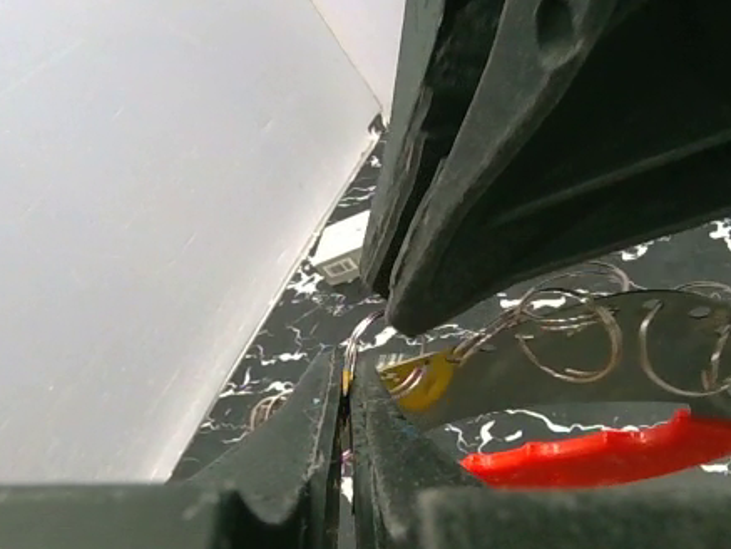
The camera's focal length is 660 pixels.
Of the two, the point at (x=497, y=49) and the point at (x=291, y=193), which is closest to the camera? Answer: the point at (x=497, y=49)
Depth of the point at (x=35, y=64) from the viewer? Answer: 56.7 cm from the camera.
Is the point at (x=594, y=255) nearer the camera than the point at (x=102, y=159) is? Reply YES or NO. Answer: YES
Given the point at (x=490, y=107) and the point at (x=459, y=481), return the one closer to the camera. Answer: Looks like the point at (x=459, y=481).
